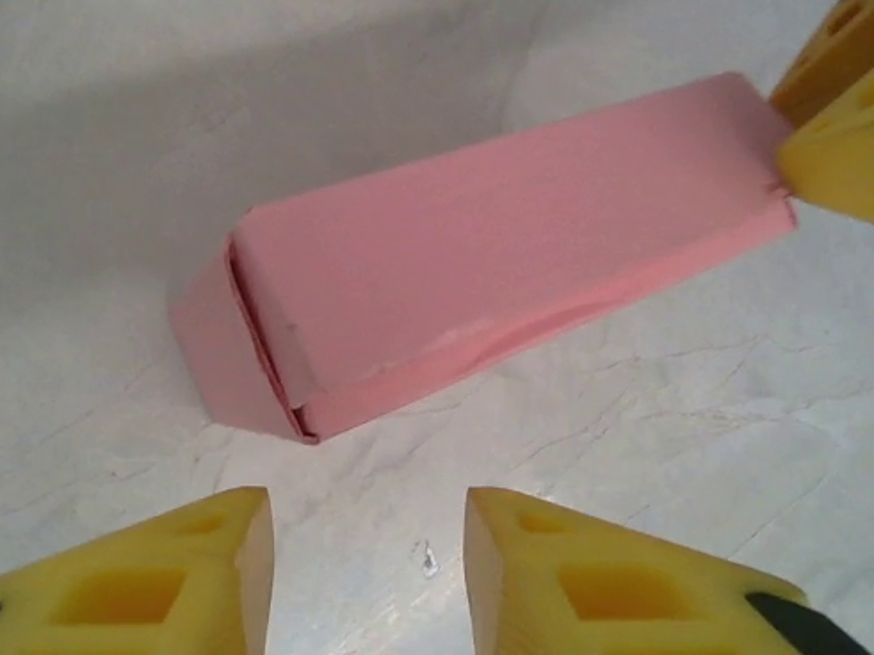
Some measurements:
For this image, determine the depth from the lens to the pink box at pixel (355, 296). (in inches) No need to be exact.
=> Close to 5 inches.
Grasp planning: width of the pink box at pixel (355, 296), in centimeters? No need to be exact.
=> Just about 4 centimeters.
